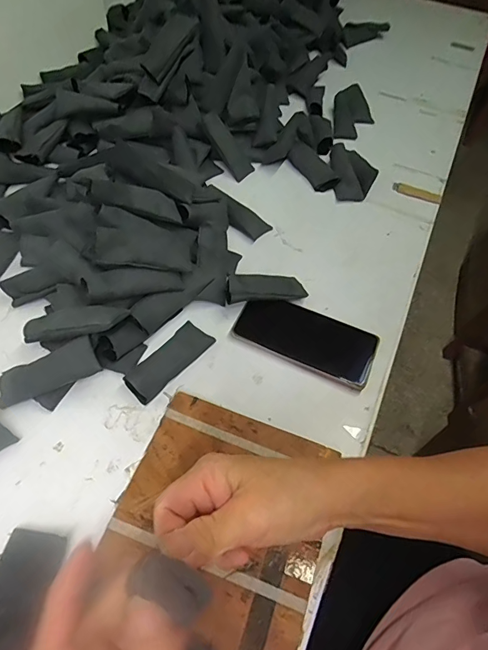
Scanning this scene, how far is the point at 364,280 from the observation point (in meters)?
0.562

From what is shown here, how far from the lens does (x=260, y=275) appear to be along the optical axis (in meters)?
0.513

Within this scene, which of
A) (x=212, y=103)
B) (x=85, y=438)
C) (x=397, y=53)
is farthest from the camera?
(x=397, y=53)

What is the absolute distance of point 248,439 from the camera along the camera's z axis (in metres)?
0.416

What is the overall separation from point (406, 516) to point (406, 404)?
1.124m

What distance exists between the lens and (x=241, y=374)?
0.468 metres

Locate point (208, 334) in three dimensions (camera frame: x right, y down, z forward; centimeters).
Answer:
(-4.1, 1.1, 49.2)

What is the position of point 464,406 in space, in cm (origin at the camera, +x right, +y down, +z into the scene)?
(68.6, 25.4, 130.8)

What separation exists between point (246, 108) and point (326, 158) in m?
0.151

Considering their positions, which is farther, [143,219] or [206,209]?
[206,209]

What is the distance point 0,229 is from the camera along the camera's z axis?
553 millimetres

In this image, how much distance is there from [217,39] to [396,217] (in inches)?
15.44

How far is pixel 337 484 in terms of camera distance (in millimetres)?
245

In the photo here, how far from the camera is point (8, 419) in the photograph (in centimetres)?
40.9

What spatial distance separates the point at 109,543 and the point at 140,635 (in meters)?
0.201

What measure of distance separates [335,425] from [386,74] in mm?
906

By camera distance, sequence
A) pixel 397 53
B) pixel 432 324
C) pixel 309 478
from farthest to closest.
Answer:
pixel 432 324 > pixel 397 53 > pixel 309 478

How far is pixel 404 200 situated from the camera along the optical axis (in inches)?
26.11

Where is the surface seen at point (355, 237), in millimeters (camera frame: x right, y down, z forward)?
(160, -125, 599)

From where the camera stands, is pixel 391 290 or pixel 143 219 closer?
pixel 143 219

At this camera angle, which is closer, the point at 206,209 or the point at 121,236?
the point at 121,236

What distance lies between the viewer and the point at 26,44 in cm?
69.5

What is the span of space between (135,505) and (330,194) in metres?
0.516
